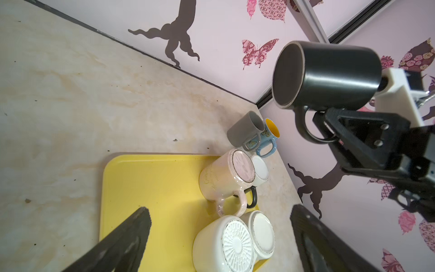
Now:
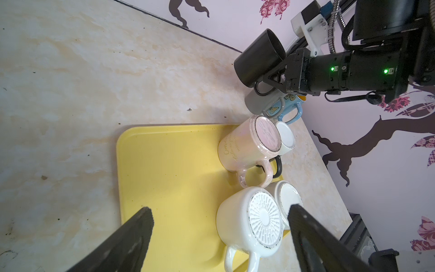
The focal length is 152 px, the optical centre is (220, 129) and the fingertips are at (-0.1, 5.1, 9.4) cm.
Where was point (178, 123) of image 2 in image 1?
[164, 152]
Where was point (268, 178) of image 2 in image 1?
[243, 208]
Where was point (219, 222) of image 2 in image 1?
[195, 252]
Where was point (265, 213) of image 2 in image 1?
[238, 241]
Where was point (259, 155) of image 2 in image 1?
[235, 186]
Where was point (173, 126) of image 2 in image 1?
[159, 155]
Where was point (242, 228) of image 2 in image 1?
[216, 257]
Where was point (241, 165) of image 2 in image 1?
[220, 194]
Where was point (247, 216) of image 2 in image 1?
[221, 243]
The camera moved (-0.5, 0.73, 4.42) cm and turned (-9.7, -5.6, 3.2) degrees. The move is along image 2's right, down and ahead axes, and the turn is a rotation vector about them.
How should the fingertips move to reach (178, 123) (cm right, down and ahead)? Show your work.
In image 1: (164, 152)
Lens distortion: small
Corrected for the turn = (164, 152) rotated by (9.7, 5.6, -3.2) degrees = (182, 128)
Disparity in y = 128 - 123 = 5 px, too small to triangulate
Estimated depth ≈ 33.3 cm
Right of the camera = (x - centre x) · depth / focal length = (178 - 220) · 33.3 / 152 = -9.2 cm
Down from the camera = (y - centre y) · depth / focal length = (123 - 129) · 33.3 / 152 = -1.3 cm
Offset = (right, down, depth) - fingertips = (-9.2, -1.3, 33.3) - (-0.1, 5.1, 9.4) = (-9.1, -6.4, 23.9) cm
Between the fingers? no
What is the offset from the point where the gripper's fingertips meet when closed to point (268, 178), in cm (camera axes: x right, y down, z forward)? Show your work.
In image 1: (243, 208)
Lens distortion: small
Corrected for the turn = (243, 208) rotated by (9.7, 5.6, -3.2) degrees = (260, 177)
Disparity in x = 260 - 268 = -8 px, too small to triangulate
Estimated depth ≈ 27.5 cm
Right of the camera ≈ 8.8 cm
Down from the camera ≈ 8.3 cm
Offset = (right, down, depth) - fingertips = (8.8, 8.3, 27.5) - (-0.1, 5.1, 9.4) = (8.9, 3.2, 18.1) cm
Between the fingers? no
